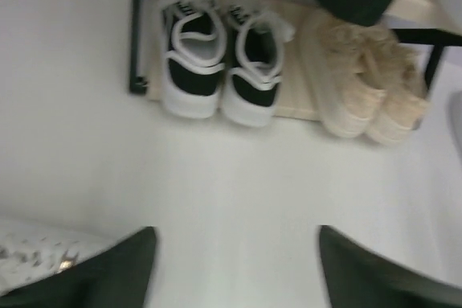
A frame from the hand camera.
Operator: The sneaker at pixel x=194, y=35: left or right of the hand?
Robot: left
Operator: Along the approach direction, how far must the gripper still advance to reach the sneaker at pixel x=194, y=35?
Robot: about 32.1cm
